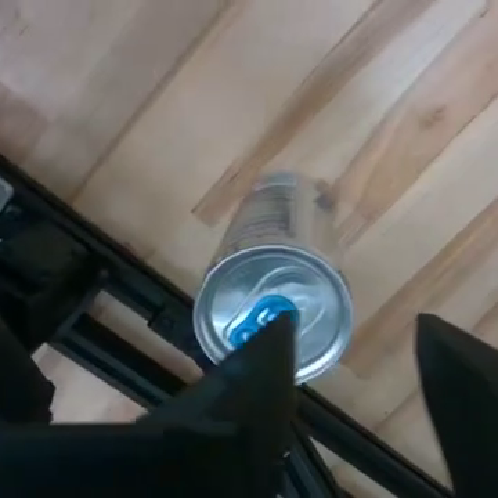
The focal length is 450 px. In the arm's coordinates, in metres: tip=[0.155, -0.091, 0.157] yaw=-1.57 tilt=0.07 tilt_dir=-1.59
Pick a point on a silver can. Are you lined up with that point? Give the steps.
Silver can: pixel (274, 275)
Where the gripper would land: (340, 274)
Gap right in the image: about -0.021 m
Gap up in the image: about 0.000 m
Image right, in the arm's axes = (cos(yaw), sin(yaw)) = (cos(-1.57), sin(-1.57)) = (0.001, -1.000)
Image up, in the arm's axes = (-sin(yaw), cos(yaw)) = (1.000, 0.001)
Move = gap right * image right + gap up * image up = -0.021 * (0.001, -1.000) + 0.000 * (1.000, 0.001) = (0.000, 0.021) m
Goal = tip + move = (0.155, -0.091) + (0.000, 0.021) = (0.155, -0.070) m
Length of the move = sqrt(0.000^2 + 0.021^2) = 0.021 m
Lined up (within 0.02 m)? 0.021 >= 0.02, so no
